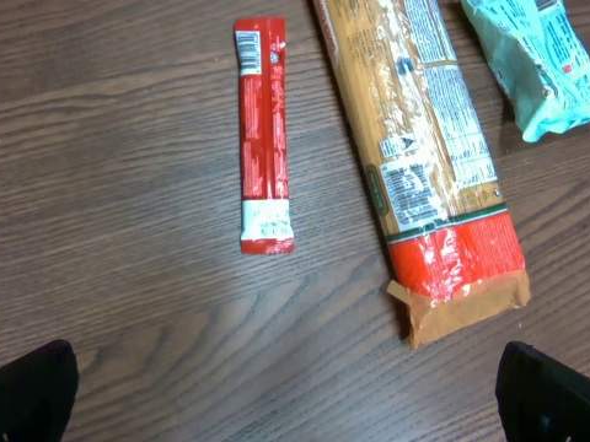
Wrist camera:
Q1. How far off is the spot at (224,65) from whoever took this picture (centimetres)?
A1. About 26.4 centimeters

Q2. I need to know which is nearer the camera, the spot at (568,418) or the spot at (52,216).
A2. The spot at (568,418)

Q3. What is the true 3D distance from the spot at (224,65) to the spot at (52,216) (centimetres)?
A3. About 14.4 centimeters

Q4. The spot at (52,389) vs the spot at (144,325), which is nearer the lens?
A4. The spot at (52,389)

